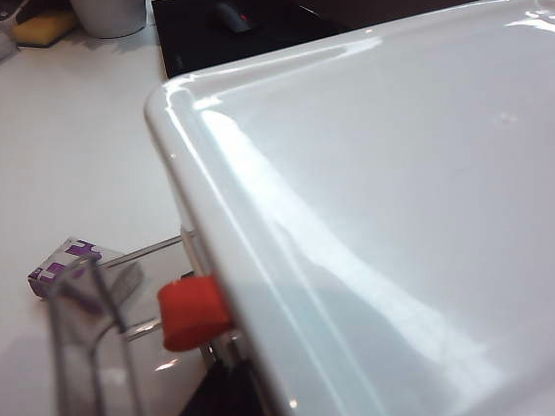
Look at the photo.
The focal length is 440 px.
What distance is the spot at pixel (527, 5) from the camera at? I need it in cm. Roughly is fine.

Its depth is about 18 centimeters.

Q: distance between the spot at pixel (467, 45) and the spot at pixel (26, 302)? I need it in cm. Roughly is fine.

Roughly 39 centimeters.

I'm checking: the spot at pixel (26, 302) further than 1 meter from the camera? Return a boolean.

False

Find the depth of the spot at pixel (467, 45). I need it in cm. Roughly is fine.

Close to 16 centimeters.

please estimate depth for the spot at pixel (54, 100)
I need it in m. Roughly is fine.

0.67 meters or so.

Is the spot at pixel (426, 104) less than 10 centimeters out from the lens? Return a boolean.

False

